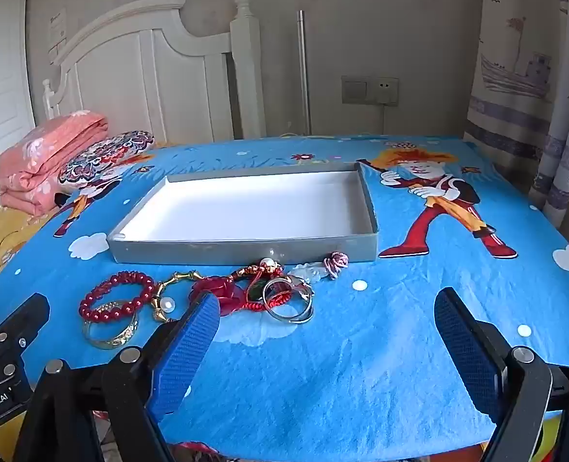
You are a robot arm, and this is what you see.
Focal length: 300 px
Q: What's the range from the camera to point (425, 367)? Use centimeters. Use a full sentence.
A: Looking through the camera, point (425, 367) is about 17 cm away.
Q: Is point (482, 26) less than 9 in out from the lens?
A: no
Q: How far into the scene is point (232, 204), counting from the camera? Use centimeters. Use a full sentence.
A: Measured from the camera, point (232, 204) is 39 cm away.
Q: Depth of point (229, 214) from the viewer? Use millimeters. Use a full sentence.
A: Seen from the camera, point (229, 214) lies at a depth of 370 mm.
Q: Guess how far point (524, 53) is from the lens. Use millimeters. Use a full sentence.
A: The range from the camera to point (524, 53) is 356 mm.
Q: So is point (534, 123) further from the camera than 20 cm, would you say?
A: yes
